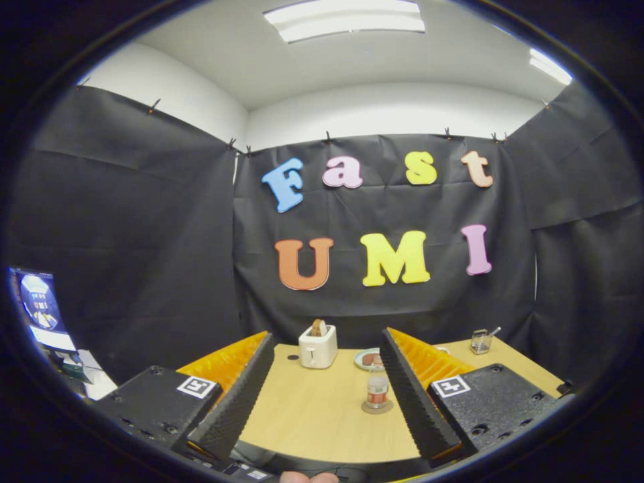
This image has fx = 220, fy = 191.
* **the small metal basket at (481,341) distance to camera:** 66.6 centimetres
* **the spot at (462,303) distance to camera:** 92.0 centimetres
* **the white toaster at (318,345) distance to camera:** 74.2 centimetres
* **the spot at (270,125) distance to camera:** 167.1 centimetres
* **the spot at (477,149) distance to camera:** 102.1 centimetres
* **the spot at (259,274) distance to camera:** 113.8 centimetres
